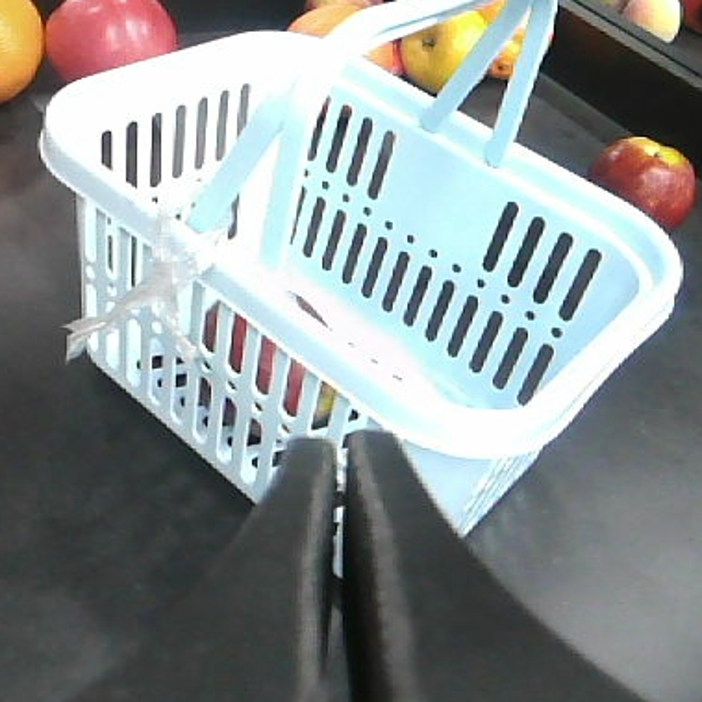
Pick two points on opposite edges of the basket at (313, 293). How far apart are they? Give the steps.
Real size ≈ 31.0 cm
Edges: (72, 357), (638, 209)
Size in pixels = √((638 − 72)² + (357 − 209)²) = 585 px
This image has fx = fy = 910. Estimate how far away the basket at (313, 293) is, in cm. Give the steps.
Depth = focal length × real size / size in pixels = 910 × 31.0 / 585 = 48.2 cm
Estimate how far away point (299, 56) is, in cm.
52.4
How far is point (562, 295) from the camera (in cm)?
47.6
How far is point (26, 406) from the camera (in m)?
0.473
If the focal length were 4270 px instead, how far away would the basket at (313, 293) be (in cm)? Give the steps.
Depth = focal length × real size / size in pixels = 4270 × 31.0 / 585 = 226.3 cm
